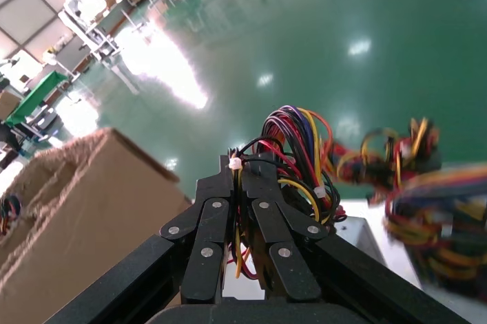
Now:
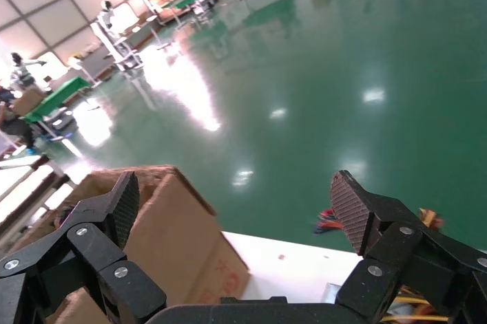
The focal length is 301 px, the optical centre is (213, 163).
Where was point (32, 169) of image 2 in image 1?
[1, 168]
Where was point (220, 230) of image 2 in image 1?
[185, 197]
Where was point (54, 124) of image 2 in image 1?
[38, 124]
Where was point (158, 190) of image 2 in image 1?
[91, 158]
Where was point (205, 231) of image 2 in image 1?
[166, 199]
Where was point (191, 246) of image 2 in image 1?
[147, 220]
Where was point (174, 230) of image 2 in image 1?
[121, 204]
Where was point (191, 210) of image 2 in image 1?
[141, 177]
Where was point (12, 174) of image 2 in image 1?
out of view
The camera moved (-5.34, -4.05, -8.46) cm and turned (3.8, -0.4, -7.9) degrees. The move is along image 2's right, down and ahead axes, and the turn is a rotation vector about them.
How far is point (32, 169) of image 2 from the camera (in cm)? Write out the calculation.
Same point in image 1: (1, 168)
Lens distortion: small
Without the rotation = (1, 168) rotated by (-3.8, 0.4, 7.9) degrees = (4, 159)
Disparity in x = 4 − 32 = -28 px
Pixels from centre = 4 − 213 = -209 px
Depth = (focal length × move right − pixels from centre × move ahead) / disparity = (301 × (-5.34) − (-209) × (-8.46)) / (-28) = (-1607.34 − 1768.14) / (-28) = -3375.48 / (-28) = 120.6 cm
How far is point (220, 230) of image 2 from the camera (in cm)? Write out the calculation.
Same point in image 1: (185, 197)
Lens distortion: small
Without the rotation = (185, 197) rotated by (-3.8, 0.4, 7.9) degrees = (181, 213)
Disparity in x = 181 − 220 = -39 px
Pixels from centre = 181 − 213 = -32 px
Depth = (focal length × move right − pixels from centre × move ahead) / disparity = (301 × (-5.34) − (-32) × (-8.46)) / (-39) = (-1607.34 − 270.72) / (-39) = -1878.06 / (-39) = 48.2 cm
